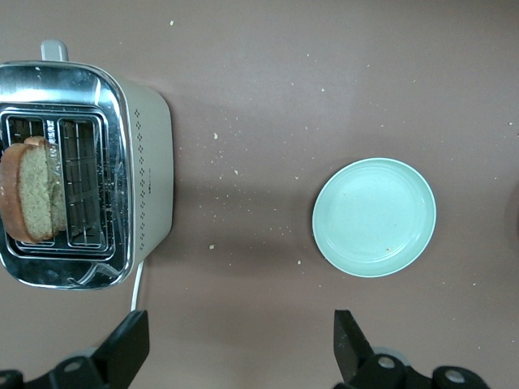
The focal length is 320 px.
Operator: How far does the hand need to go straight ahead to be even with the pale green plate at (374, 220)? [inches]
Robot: 14.0 inches.
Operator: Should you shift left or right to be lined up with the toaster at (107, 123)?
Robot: Left.
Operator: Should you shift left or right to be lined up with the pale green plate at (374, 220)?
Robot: Right.
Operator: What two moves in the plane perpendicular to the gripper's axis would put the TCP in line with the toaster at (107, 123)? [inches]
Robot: Left by 5.8 inches; up by 4.9 inches.
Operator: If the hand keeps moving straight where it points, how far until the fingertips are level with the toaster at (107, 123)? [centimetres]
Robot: 16.5 centimetres.
